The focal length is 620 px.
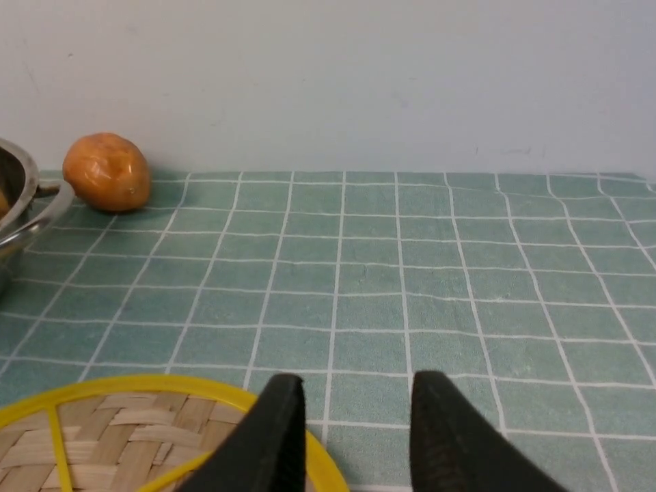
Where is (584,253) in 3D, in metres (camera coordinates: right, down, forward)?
(0.188, 0.005, 0.452)

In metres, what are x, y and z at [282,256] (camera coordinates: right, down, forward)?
(-0.033, 0.008, 0.452)

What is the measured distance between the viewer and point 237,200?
1.740ft

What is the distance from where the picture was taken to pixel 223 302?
0.403 metres

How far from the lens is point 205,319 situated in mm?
389

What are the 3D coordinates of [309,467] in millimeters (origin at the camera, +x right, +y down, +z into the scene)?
(-8, 97, 270)

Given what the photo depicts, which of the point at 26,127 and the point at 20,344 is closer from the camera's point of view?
the point at 20,344

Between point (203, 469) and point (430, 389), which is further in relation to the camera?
point (430, 389)

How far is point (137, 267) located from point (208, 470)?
15.07 inches

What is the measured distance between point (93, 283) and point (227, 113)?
0.195 metres

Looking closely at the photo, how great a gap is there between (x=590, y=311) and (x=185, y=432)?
25.7 cm

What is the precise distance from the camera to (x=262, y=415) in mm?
96

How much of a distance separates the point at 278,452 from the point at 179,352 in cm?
28.9

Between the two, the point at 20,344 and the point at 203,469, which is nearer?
the point at 203,469

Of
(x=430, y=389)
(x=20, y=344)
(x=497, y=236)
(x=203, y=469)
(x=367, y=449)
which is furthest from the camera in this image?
(x=497, y=236)

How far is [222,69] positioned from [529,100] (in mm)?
258

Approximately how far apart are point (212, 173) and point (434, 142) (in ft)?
0.668

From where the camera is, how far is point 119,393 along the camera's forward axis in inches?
12.27

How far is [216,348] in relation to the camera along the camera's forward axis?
0.362m

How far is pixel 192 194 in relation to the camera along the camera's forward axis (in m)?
0.542

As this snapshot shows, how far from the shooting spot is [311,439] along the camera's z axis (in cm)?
28.5

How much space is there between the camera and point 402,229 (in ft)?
1.597

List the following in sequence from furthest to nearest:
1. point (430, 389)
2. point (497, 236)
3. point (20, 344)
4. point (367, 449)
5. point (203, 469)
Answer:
point (497, 236), point (20, 344), point (367, 449), point (430, 389), point (203, 469)
